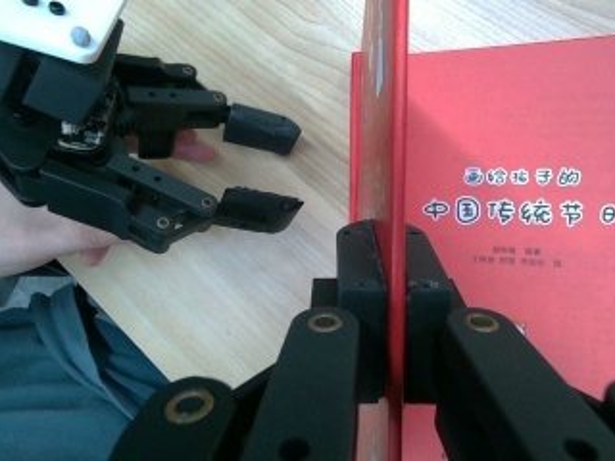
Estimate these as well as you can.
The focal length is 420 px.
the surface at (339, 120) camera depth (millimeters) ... 248
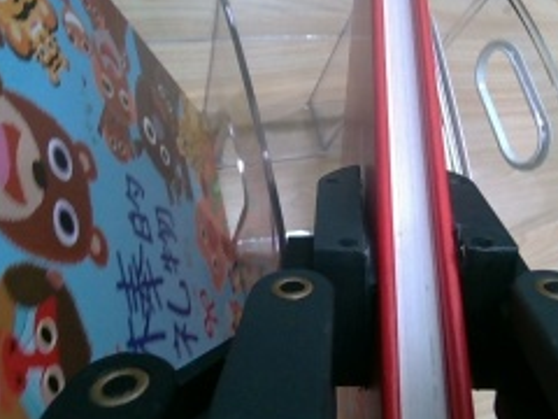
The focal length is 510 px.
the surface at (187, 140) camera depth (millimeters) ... 284
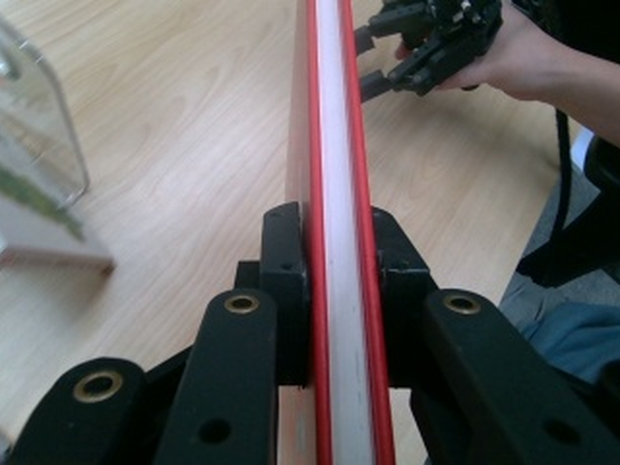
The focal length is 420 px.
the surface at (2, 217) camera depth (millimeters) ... 189
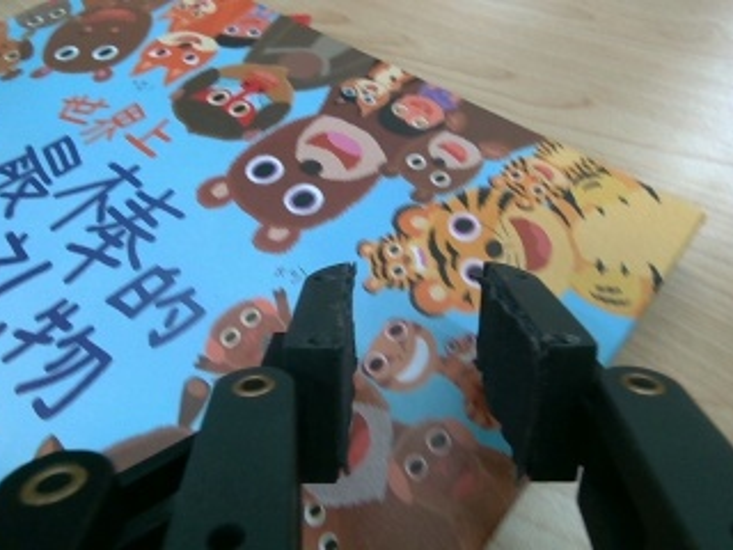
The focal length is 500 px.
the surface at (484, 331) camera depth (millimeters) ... 95
